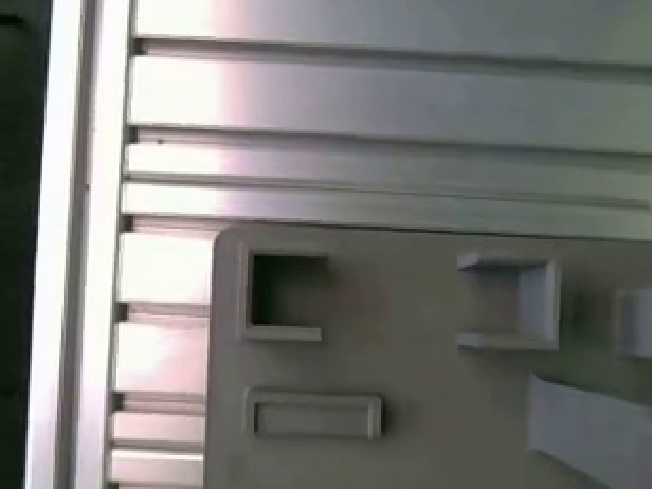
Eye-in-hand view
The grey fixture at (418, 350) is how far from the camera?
36.9 cm

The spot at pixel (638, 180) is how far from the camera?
38.7 cm

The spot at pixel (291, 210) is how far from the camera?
37.8 cm

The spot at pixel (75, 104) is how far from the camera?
37.6 cm

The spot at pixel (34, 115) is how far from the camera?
122.7 cm

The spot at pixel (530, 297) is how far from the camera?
35.5 cm

